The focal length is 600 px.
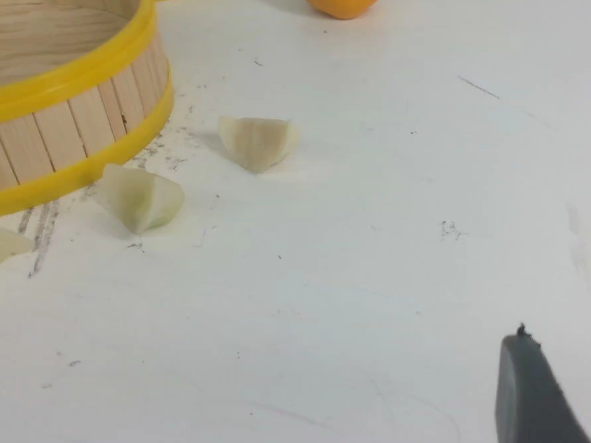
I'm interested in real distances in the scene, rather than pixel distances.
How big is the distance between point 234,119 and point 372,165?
88 millimetres

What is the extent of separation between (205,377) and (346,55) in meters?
0.298

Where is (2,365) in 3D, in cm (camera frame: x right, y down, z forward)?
(-12.2, 6.1, 26.6)

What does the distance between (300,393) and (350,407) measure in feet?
0.070

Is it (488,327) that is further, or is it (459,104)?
(459,104)

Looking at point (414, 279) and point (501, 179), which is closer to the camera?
point (414, 279)

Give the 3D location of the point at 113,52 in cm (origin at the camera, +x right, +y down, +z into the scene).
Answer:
(-9.7, -9.1, 33.9)

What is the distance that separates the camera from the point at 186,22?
0.520 m

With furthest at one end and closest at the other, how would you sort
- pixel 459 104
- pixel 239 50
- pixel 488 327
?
1. pixel 239 50
2. pixel 459 104
3. pixel 488 327

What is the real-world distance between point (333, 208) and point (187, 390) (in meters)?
0.129

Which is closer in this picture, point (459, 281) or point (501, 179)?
point (459, 281)

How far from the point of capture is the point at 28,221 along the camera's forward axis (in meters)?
0.335

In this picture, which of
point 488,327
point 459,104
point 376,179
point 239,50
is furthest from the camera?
point 239,50

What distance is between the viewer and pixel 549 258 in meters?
0.294

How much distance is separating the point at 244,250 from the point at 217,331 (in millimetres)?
52

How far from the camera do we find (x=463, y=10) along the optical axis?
0.523 m

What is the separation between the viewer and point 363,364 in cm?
25.4

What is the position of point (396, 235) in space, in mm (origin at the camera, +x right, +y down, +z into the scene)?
(53, 7, 313)

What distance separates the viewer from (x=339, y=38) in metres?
0.490

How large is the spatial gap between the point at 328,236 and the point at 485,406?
0.394 feet

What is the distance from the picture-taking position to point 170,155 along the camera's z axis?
37.5cm

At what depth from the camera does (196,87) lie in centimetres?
43.7

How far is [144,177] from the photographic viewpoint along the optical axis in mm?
326
